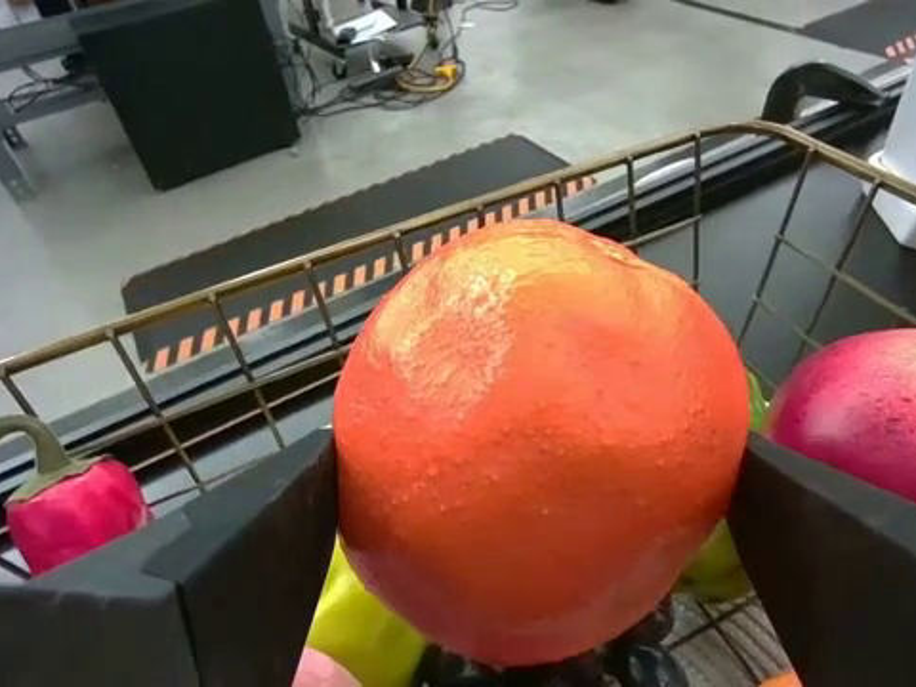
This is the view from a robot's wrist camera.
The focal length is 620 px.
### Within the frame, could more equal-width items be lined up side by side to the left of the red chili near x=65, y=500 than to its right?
No.

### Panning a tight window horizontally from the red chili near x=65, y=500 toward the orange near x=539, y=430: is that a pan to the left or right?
Right.

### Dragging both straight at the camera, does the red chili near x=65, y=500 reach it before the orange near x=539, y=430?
No.

